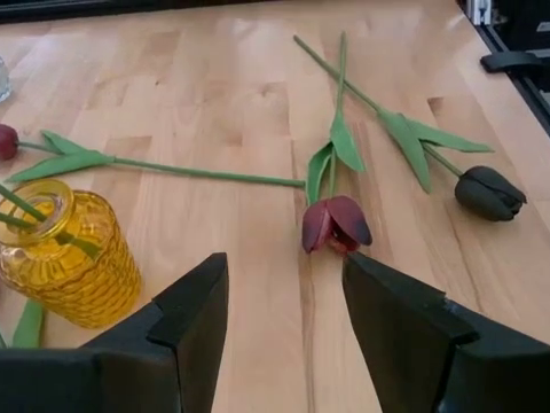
Looking at this photo, what's the depth of the thin green tulip stem at <2, 191>, in centimeters? -> 19.5
After going 30 cm forward, am I still short of the black tulip? -> no
Does reaching the thin green tulip stem at <2, 191> mean moving the hand left or right? -> left
